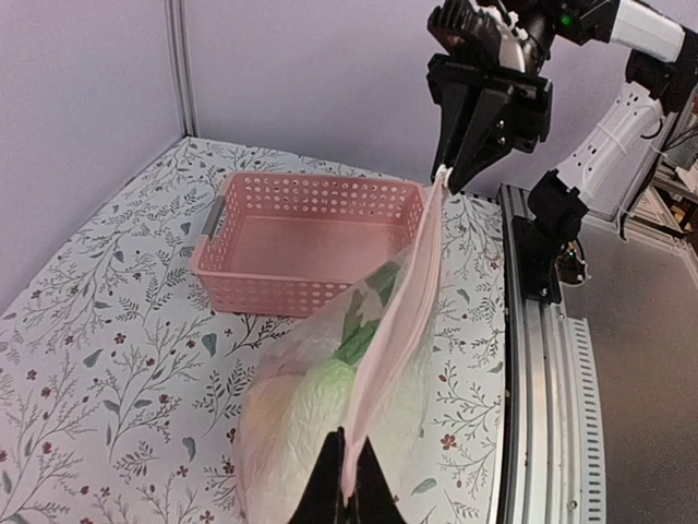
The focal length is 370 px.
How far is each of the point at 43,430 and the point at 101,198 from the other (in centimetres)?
45.0

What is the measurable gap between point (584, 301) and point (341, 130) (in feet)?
1.840

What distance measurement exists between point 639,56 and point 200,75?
837mm

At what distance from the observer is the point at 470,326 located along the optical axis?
47.0 cm

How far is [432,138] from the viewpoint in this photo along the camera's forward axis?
699mm

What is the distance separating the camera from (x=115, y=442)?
316mm

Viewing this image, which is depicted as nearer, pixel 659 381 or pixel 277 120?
pixel 659 381

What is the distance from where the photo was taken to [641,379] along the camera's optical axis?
0.412m

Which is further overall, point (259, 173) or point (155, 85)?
point (155, 85)

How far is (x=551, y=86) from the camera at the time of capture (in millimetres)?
231

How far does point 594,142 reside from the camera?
0.428m

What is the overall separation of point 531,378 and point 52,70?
82.3 cm

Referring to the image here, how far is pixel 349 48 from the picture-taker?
2.030ft

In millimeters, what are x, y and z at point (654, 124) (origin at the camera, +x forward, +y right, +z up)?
(377, 437, 187)

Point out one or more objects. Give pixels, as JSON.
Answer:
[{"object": "zipper", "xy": [401, 311]}]

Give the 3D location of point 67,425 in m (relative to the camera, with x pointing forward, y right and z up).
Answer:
(0.315, -0.321, -0.193)

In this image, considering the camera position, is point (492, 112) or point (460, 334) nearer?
point (492, 112)

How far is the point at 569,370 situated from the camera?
0.425m
